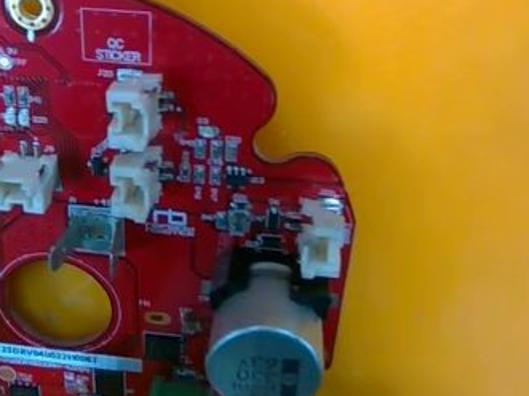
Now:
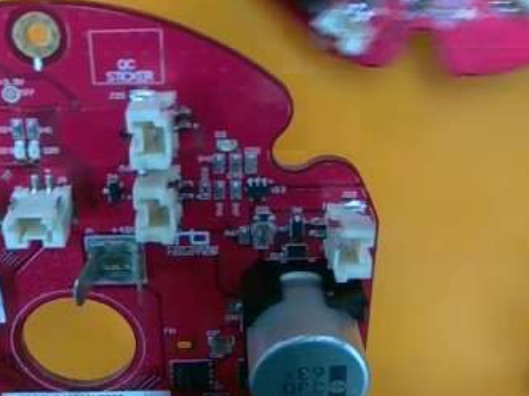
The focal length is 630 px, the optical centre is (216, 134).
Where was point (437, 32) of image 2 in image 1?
out of view
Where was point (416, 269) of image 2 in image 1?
out of view
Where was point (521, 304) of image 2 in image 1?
out of view
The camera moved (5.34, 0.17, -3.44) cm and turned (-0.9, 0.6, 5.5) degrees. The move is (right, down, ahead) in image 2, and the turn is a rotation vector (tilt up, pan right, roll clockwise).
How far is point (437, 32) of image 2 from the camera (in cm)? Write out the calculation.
In image 1: out of view, so can't triangulate
Estimated depth ≈ 11.3 cm
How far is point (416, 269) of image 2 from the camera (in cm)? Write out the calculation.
In image 1: out of view, so can't triangulate
Estimated depth ≈ 14.2 cm
